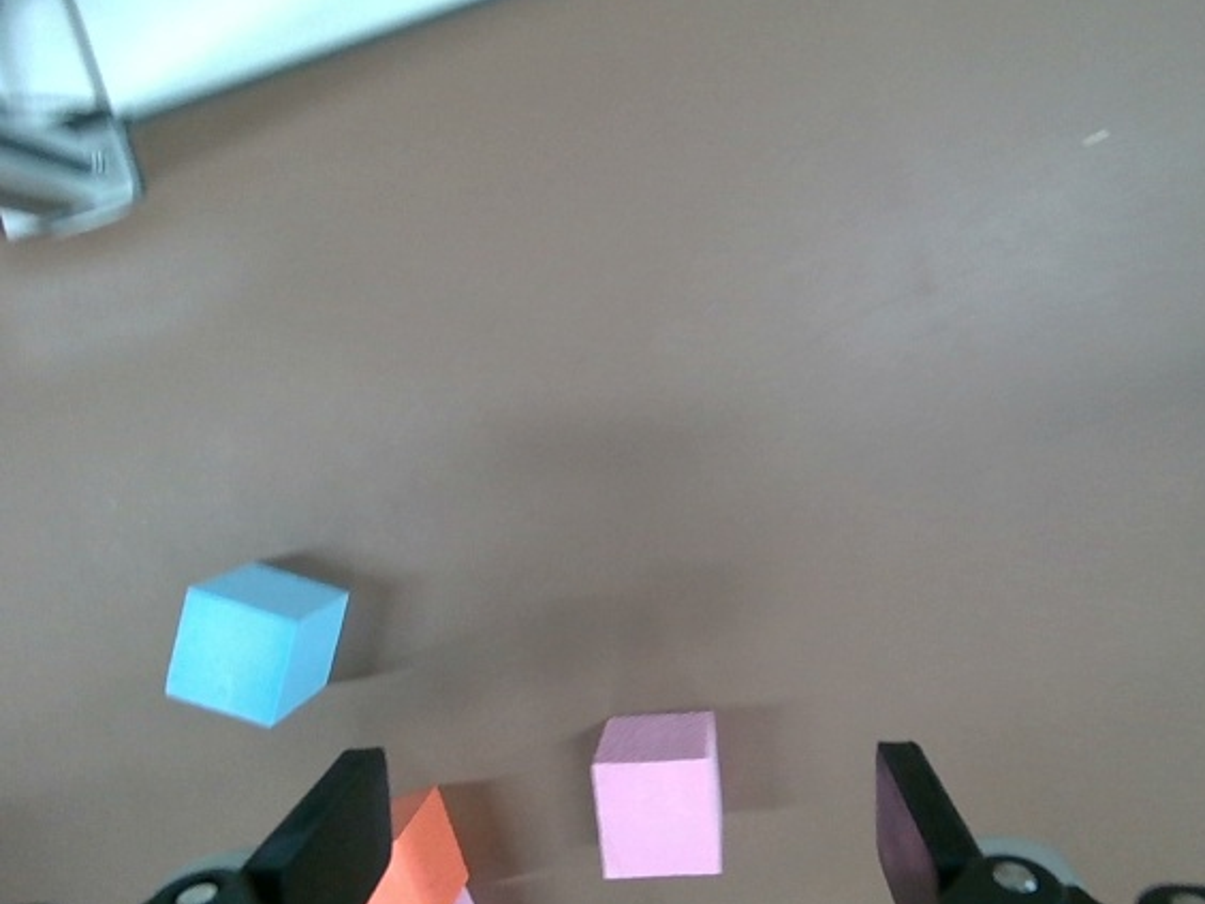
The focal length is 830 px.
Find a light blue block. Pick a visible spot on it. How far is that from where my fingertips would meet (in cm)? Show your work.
Where the fingertips would meet: at (634, 759), depth ~ 16.4 cm
Light blue block: at (257, 644), depth ~ 42.3 cm
Forward = object depth - fingertip depth = 42.3 - 16.4 = 25.9 cm
Right of the fingertips ~ -21.1 cm
Down from the fingertips ~ 3.6 cm
Total distance = sqrt(forward**2 + right**2 + down**2) = sqrt(25.9**2 + (-21.1)**2 + 3.6**2) = 33.6 cm
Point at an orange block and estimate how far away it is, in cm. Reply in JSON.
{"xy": [407, 875], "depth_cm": 43.4}
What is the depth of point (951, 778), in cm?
47.0
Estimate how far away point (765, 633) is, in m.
0.47
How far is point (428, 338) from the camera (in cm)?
46.1
